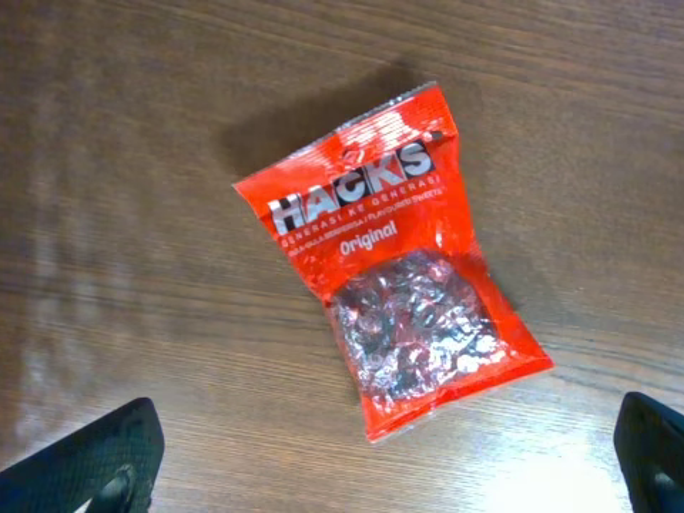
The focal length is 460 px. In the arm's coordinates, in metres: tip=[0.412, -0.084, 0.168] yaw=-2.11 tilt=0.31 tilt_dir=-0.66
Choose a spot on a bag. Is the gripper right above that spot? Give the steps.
Bag: at (394, 317)
Going straight down, the gripper lands at: (379, 283)
Error right in the image ≈ 0.008 m
Error up in the image ≈ -0.017 m
Image right, in the arm's axes = (cos(yaw), sin(yaw)) = (cos(-2.11), sin(-2.11)) = (-0.513, -0.858)
Image up, in the arm's axes = (-sin(yaw), cos(yaw)) = (0.858, -0.513)
Move = error right × image right + error up × image up = 0.008 × (-0.513, -0.858) + (-0.017) × (0.858, -0.513) = (-0.019, 0.002) m
Goal = tip + move = (0.412, -0.084) + (-0.019, 0.002) = (0.393, -0.082) m
Length of the move = √((-0.019)² + 0.002²) = 0.019 m
Lined up (within 0.02 m)? 0.019 < 0.02, so yes
